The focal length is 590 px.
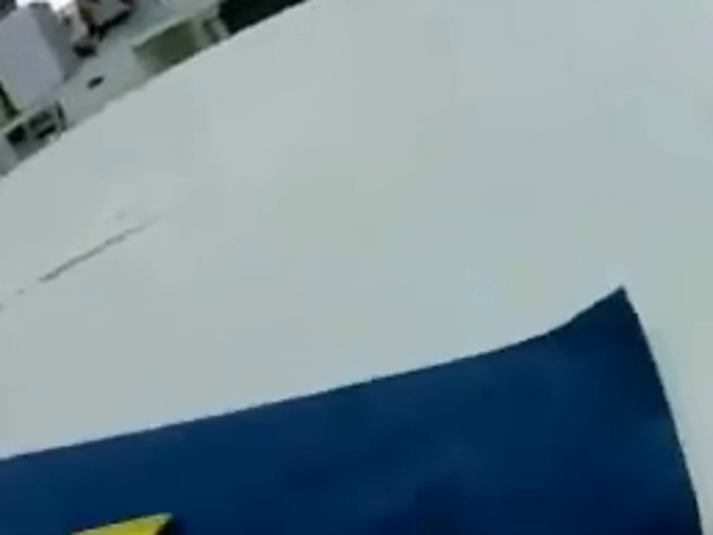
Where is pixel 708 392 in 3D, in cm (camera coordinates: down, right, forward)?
(3.2, 8.8, 12.8)

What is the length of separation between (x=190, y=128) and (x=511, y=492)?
0.485 meters

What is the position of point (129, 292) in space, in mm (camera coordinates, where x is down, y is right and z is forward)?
(14, -132, 322)

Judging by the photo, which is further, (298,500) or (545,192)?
(545,192)

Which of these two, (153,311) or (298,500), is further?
(153,311)

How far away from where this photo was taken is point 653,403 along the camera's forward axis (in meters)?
0.132

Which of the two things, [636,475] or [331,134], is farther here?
[331,134]

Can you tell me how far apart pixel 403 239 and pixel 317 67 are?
31.9 centimetres

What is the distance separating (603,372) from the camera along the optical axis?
14.7 centimetres

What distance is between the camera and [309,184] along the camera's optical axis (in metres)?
0.323

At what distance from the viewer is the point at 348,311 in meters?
0.221

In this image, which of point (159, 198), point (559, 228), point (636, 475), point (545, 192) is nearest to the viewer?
point (636, 475)

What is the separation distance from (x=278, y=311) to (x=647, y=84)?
207 mm

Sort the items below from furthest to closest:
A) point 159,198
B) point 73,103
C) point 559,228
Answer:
point 73,103, point 159,198, point 559,228

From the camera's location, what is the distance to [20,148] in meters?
2.973

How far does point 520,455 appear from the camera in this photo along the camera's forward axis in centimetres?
14.0

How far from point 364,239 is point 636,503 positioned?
165 mm

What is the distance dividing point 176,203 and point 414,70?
0.191 m

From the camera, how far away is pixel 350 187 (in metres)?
0.298

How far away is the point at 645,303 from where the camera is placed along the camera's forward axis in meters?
0.160

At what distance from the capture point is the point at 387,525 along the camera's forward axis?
0.142 meters

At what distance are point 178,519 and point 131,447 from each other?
0.051 metres

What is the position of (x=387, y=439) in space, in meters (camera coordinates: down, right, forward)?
(0.050, 0.008, 0.165)
